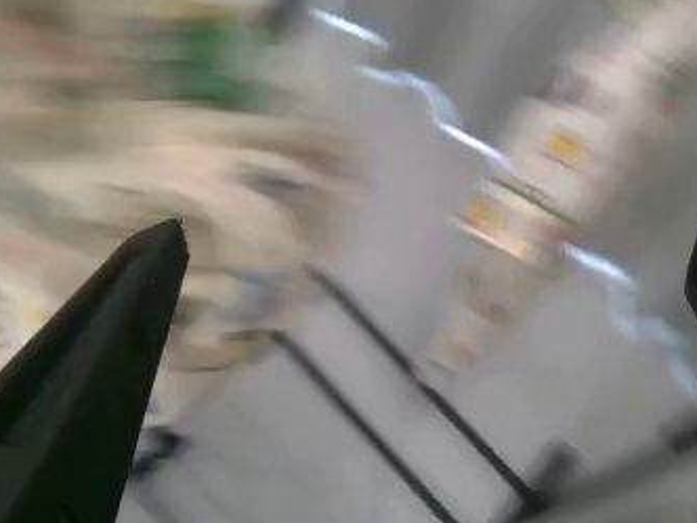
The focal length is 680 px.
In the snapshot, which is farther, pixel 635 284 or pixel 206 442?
pixel 635 284

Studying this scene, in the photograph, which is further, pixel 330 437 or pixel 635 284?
pixel 635 284

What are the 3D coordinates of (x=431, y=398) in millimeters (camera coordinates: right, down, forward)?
(151, 241, 1202)

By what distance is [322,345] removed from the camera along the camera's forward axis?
119.6cm

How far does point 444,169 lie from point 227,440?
74.8 cm

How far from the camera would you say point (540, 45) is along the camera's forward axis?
1.292 meters

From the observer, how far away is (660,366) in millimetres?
1369

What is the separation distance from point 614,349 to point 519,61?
61.9cm

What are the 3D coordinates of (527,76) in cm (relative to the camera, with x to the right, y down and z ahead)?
(36.8, -37.8, 135.0)

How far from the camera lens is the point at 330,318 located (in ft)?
4.022

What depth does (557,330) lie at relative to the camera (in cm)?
134.4

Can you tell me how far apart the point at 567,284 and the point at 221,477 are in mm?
803

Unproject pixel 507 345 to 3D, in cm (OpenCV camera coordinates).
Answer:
(31.0, 16.1, 129.9)

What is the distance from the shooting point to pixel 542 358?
130.5 cm

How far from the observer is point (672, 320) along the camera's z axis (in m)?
1.369

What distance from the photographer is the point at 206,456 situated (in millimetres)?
1054

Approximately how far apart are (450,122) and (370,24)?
299 mm

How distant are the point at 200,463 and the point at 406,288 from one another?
49.5cm

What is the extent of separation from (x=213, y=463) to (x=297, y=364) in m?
0.211

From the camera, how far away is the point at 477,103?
4.835 ft
